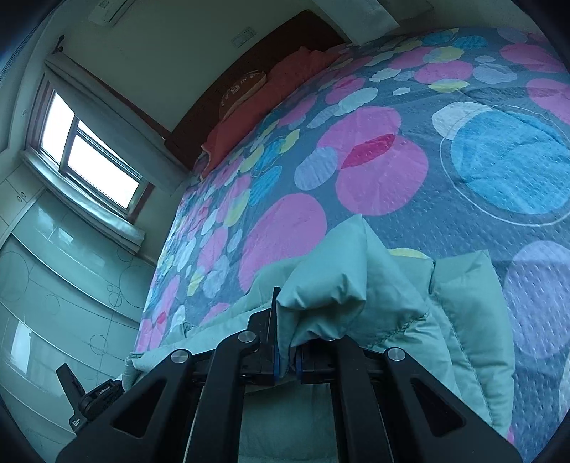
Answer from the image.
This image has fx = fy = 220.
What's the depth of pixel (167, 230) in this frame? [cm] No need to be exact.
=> It's roughly 198 centimeters from the lens.
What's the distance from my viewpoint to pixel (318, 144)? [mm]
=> Approximately 349 millimeters.
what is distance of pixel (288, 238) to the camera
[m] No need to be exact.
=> It's roughly 0.28 meters from the lens.
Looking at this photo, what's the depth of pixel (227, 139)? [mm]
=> 1045 millimeters.
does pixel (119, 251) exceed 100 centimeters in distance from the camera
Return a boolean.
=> true
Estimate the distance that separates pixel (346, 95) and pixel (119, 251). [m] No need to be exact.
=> 2.55 meters
